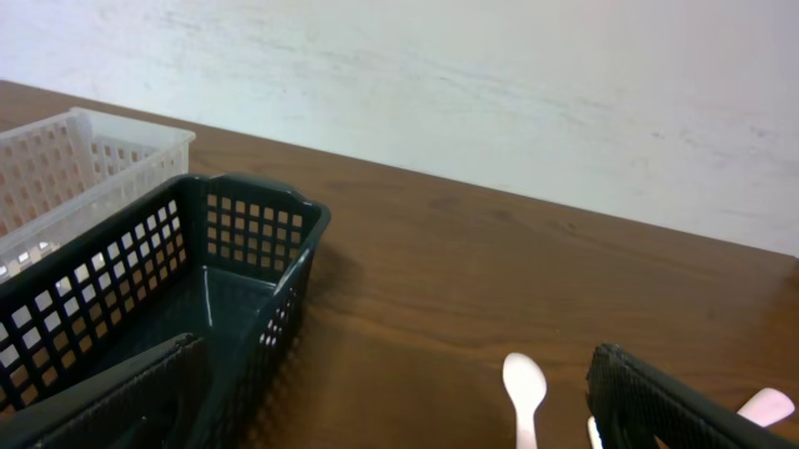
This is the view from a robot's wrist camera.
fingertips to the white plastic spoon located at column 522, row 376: 263 mm
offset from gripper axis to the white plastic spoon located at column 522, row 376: right by 100 mm, then down by 174 mm
